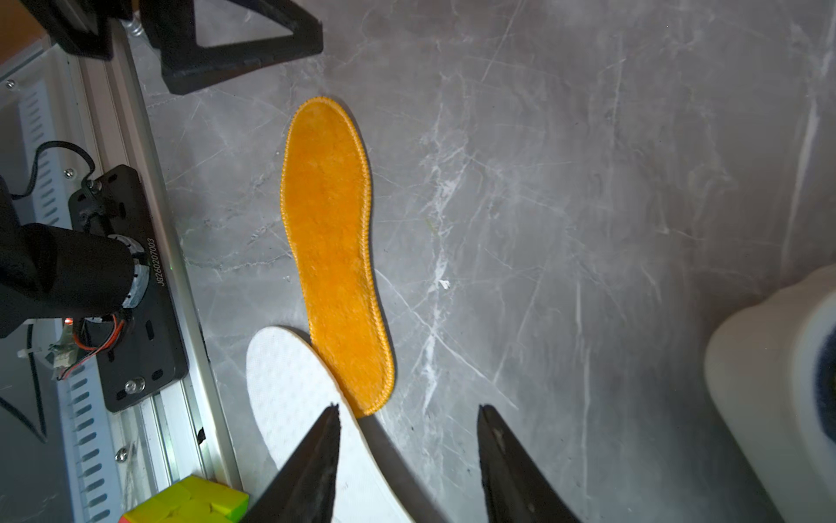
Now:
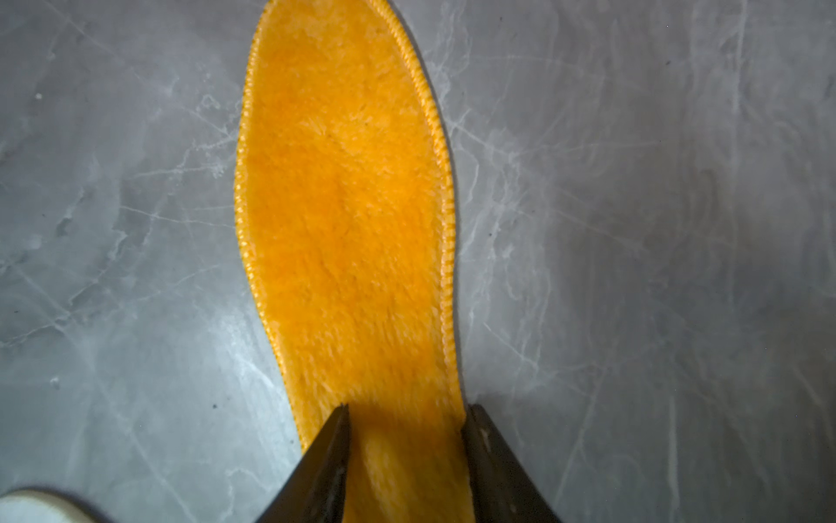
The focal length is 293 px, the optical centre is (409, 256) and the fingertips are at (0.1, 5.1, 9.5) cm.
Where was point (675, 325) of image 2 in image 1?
[580, 247]
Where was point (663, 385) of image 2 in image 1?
[574, 276]
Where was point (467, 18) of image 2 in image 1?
[476, 107]
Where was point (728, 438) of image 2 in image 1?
[606, 300]
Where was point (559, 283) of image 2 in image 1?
[522, 229]
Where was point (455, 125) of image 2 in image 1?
[471, 158]
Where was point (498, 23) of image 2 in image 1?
[492, 109]
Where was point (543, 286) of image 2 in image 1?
[514, 230]
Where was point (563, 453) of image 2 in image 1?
[524, 308]
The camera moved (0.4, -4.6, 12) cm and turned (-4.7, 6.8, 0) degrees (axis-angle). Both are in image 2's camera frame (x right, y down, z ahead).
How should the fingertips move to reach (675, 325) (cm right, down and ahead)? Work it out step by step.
Match in image 1: (580, 247)
Lens distortion: small
Without the rotation = (580, 247) rotated by (4.7, -6.8, 0) degrees = (537, 224)
Disparity in x = 537 − 675 = -138 px
Pixels from centre = 537 − 409 = 128 px
Depth = (focal length × move right − pixels from centre × move ahead) / disparity = (293 × 0.4 − 128 × 12) / (-138) = (117.2 − 1536) / (-138) = -1418.8 / (-138) = 10.3 cm
Right of the camera = (x − centre x) × depth / focal length = (675 − 409) × 10.3 / 293 = 9.4 cm
Down from the camera = (y − centre y) × depth / focal length = (325 − 256) × 10.3 / 293 = 2.4 cm
From the fingertips = (right, down, depth) − fingertips = (9.4, 2.4, 10.3) − (0.1, 5.1, 9.5) = (9.3, -2.7, 0.8) cm
If I closed now, would that point be between the fingertips? no
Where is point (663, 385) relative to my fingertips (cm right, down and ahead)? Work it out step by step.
Match in image 1: (574, 276)
Lens distortion: small
Without the rotation = (574, 276) rotated by (4.7, -6.8, 0) degrees = (531, 251)
Disparity in y = 251 − 385 = -134 px
Pixels from centre = 251 − 256 = -5 px
Depth = (focal length × move down − pixels from centre × move ahead) / disparity = (293 × (-4.6) − (-5) × 12) / (-134) = (-1347.8 − (-60)) / (-134) = -1287.8 / (-134) = 9.6 cm
Right of the camera ≈ 8.4 cm
Down from the camera ≈ 4.0 cm
From the fingertips = (right, down, depth) − fingertips = (8.4, 4.0, 9.6) − (0.1, 5.1, 9.5) = (8.3, -1.1, 0.1) cm
If I closed now, would that point be between the fingertips? no
